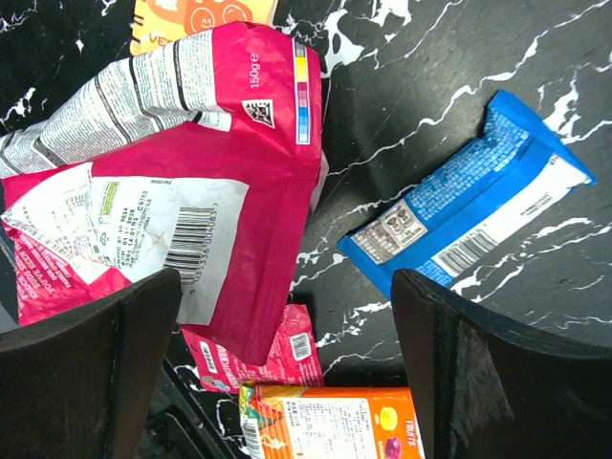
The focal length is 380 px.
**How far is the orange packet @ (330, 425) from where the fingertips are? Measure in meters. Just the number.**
0.160

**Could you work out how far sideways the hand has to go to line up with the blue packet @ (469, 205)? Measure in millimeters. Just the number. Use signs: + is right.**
91

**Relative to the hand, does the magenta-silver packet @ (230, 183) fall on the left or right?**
left

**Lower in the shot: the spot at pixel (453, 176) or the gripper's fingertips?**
The gripper's fingertips.

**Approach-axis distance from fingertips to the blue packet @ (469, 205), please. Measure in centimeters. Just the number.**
4.8

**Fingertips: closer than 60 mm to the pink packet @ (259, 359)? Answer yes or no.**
Yes.

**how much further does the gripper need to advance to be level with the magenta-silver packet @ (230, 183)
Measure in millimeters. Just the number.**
41

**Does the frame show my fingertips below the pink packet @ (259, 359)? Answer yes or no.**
No.

